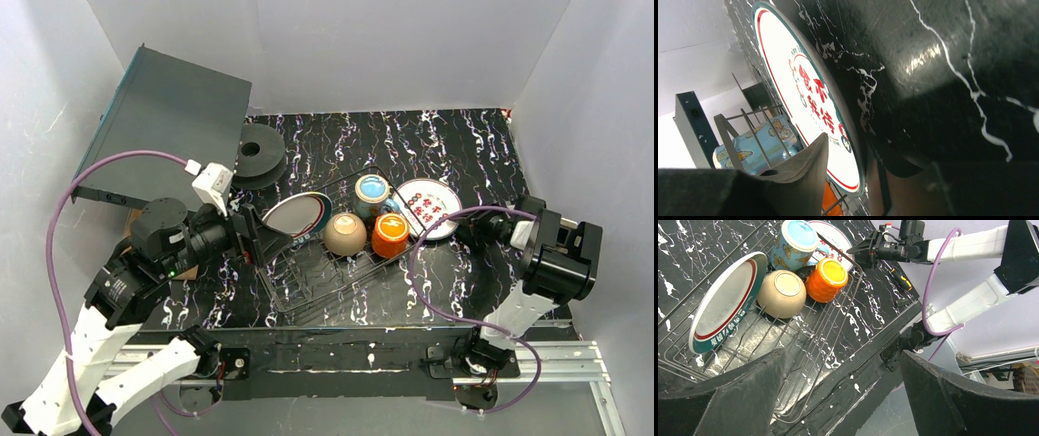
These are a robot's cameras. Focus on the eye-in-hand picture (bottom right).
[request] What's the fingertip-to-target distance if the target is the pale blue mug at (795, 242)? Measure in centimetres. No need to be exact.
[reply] The gap between the jaw tips and the pale blue mug at (795, 242) is about 33 centimetres.
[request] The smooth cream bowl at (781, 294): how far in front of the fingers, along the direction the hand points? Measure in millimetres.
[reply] The along-axis distance from the fingertips to the smooth cream bowl at (781, 294) works out to 236 millimetres.
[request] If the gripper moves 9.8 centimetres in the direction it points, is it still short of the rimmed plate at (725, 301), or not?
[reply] yep
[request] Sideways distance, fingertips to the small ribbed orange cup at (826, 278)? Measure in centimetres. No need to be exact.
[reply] Seen from the wrist camera, the small ribbed orange cup at (826, 278) is offset from the fingertips by 4 centimetres left.
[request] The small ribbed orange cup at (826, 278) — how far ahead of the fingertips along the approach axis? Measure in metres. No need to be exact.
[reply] The gripper's remaining advance to be level with the small ribbed orange cup at (826, 278) is 0.30 metres.
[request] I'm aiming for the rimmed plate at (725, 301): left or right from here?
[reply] Horizontally, the rimmed plate at (725, 301) is offset from the gripper to the left.
